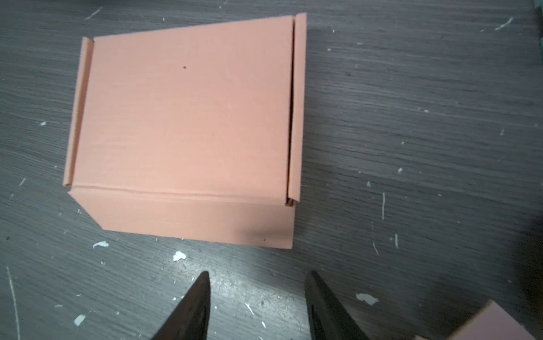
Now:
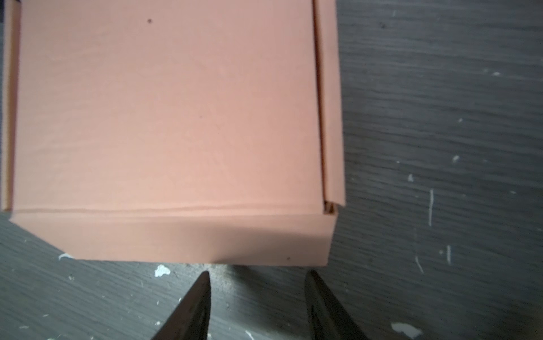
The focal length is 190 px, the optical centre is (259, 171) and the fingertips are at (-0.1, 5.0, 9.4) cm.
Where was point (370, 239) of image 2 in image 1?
[340, 230]
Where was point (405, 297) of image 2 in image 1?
[365, 274]
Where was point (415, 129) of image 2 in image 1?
[371, 148]
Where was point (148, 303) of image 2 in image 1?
[167, 282]
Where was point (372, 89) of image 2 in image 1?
[341, 119]
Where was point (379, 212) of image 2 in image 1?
[346, 209]
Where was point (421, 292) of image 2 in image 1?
[377, 270]
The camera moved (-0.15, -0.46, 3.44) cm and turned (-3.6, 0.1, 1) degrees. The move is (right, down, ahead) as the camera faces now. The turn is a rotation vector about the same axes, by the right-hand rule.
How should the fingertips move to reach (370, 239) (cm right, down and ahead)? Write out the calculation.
Same point in image 1: (340, 230)
Lens distortion: small
With the camera's turn undone = (340, 230) rotated by (3.6, -0.1, -1) degrees = (339, 216)
Shift in x = 339 − 370 = -31 px
Pixels from centre = 339 − 259 = 80 px
Depth = (focal length × move right − pixels from centre × move ahead) ÷ shift = (190 × (-0.15) − 80 × 3.44) ÷ (-31) = (-28.5 − 275.2) ÷ (-31) = -303.7 ÷ (-31) = 9.8 cm
Right of the camera ≈ 5.8 cm
Down from the camera ≈ 3.3 cm
Offset = (right, down, depth) − fingertips = (5.8, 3.3, 9.8) − (-0.1, 5.0, 9.4) = (5.9, -1.7, 0.4) cm
Would closing now pinch that exact spot? no
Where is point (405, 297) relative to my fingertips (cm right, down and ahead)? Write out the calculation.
Same point in image 1: (365, 274)
Lens distortion: small
With the camera's turn undone = (365, 274) rotated by (3.6, -0.1, -1) degrees = (363, 257)
Shift in x = 363 − 405 = -42 px
Pixels from centre = 363 − 259 = 104 px
Depth = (focal length × move right − pixels from centre × move ahead) ÷ shift = (190 × (-0.15) − 104 × 3.44) ÷ (-42) = (-28.5 − 357.76) ÷ (-42) = -386.26 ÷ (-42) = 9.2 cm
Right of the camera ≈ 7.1 cm
Down from the camera ≈ 5.7 cm
Offset = (right, down, depth) − fingertips = (7.1, 5.7, 9.2) − (-0.1, 5.0, 9.4) = (7.2, 0.7, -0.2) cm
Would closing now pinch that exact spot? no
